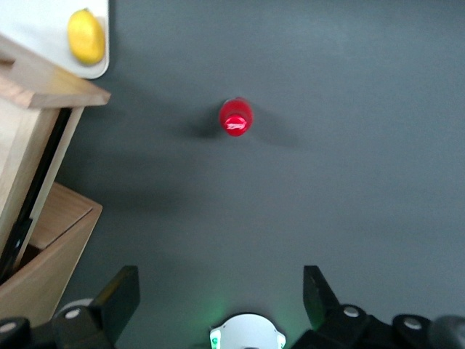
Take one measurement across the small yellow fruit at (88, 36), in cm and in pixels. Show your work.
Physical span: about 5.6 cm
Endpoints: (68, 39), (104, 34)
Span in the image = sqrt((104 - 68)^2 + (39 - 34)^2) = 36 px
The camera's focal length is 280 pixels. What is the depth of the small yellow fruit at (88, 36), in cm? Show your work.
Depth = focal length * physical span / span in the image = 280 * 5.6 / 36 = 43.6 cm
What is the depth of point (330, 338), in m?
0.078
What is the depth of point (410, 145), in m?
0.561
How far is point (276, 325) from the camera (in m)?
0.713
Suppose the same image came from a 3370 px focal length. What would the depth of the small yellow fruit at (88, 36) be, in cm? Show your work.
Depth = focal length * physical span / span in the image = 3370 * 5.6 / 36 = 524.2 cm
